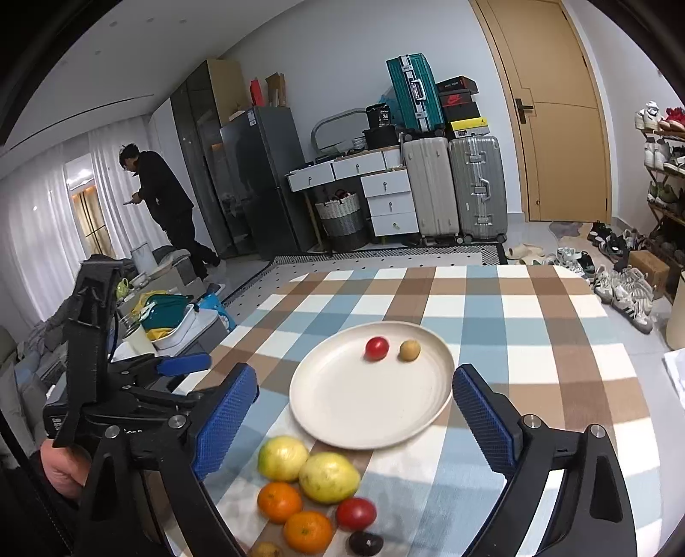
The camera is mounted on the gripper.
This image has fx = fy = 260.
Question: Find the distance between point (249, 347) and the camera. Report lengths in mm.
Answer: 451 millimeters.

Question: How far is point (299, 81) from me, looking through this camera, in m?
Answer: 1.970 meters.

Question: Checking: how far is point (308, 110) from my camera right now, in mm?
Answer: 2140 millimeters.

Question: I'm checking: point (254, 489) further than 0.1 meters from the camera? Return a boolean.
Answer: True

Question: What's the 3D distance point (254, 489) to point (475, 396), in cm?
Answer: 25.3 centimeters.

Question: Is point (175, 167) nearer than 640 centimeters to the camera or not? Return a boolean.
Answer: True

